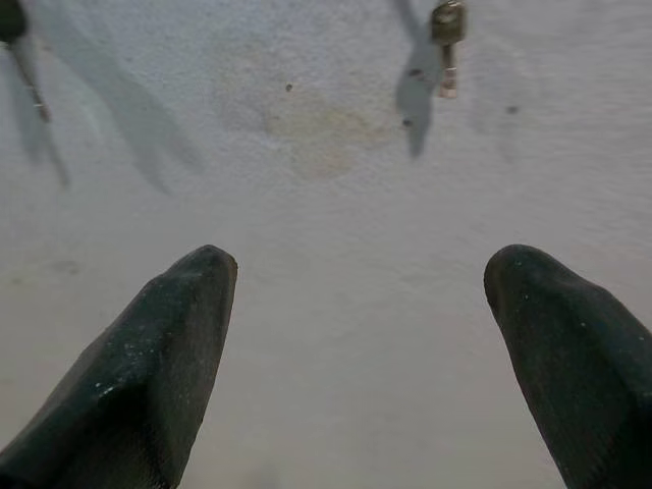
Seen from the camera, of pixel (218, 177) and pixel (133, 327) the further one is pixel (218, 177).
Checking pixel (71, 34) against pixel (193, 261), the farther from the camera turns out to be pixel (71, 34).
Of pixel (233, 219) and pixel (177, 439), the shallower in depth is pixel (177, 439).
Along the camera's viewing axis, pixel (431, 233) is 25 centimeters out.
